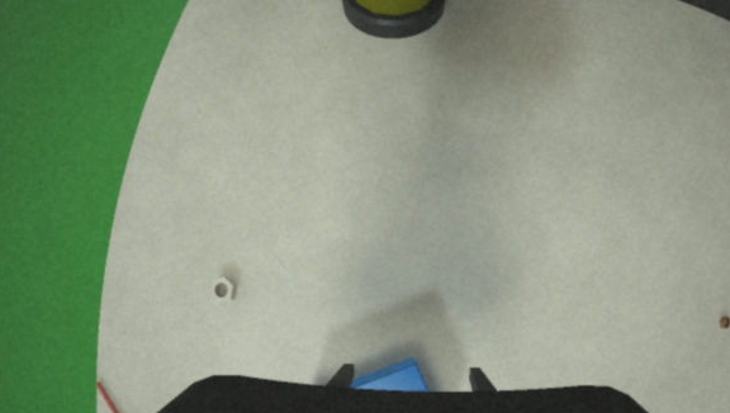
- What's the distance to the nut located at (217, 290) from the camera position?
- Around 25.9 cm.
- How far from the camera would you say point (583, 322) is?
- Around 23.5 cm.
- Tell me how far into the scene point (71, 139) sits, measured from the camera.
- Around 120.4 cm.
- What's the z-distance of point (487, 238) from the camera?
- Around 25.7 cm.
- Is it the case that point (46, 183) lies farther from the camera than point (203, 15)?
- Yes.
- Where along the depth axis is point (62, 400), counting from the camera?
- Around 96.4 cm.
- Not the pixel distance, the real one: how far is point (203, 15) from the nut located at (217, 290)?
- Around 25.6 cm.
